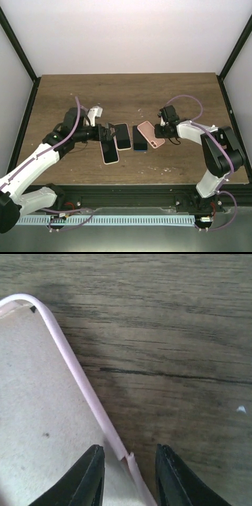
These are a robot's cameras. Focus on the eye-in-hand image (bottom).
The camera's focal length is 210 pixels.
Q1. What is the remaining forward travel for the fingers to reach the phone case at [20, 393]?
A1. 0.032 m forward.

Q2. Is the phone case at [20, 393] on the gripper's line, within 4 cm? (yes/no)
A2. No

